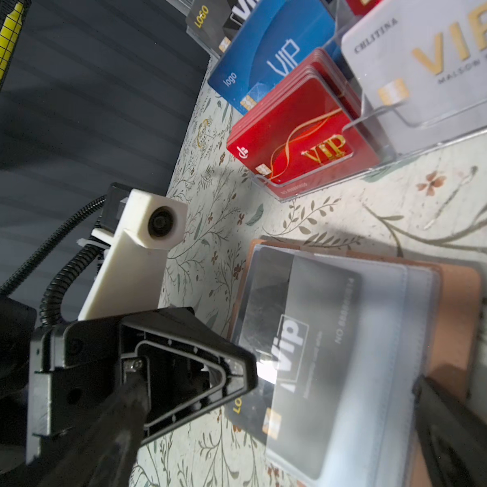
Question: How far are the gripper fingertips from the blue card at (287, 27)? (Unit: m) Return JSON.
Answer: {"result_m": 0.152}

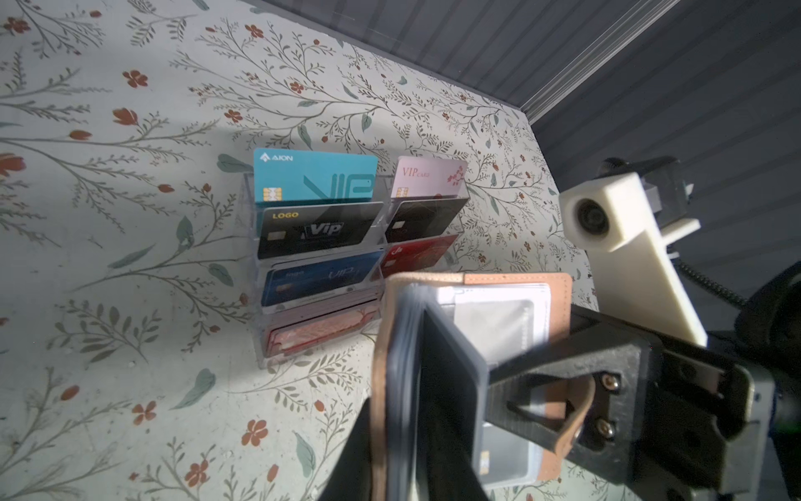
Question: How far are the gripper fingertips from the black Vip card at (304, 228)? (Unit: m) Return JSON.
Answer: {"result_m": 0.138}

